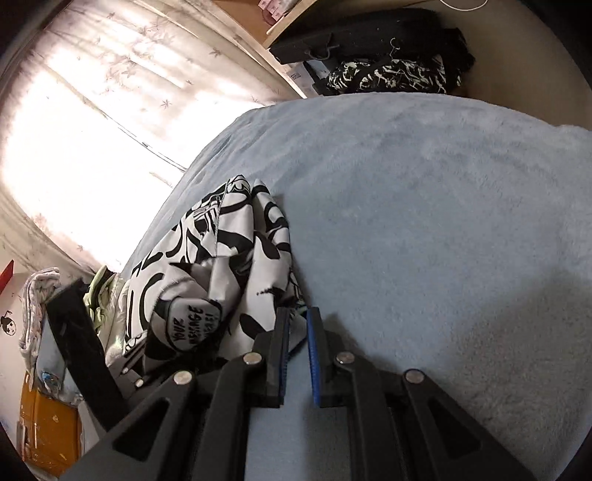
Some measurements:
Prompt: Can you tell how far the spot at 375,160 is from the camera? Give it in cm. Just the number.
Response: 18.2

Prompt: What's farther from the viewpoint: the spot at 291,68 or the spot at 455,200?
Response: spot at 291,68

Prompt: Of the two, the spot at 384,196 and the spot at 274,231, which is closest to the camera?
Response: spot at 384,196

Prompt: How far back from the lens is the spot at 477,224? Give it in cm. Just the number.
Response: 9.6

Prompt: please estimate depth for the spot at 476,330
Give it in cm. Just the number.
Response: 7.3

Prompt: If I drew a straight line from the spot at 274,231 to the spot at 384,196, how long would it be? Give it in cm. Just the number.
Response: 9.9

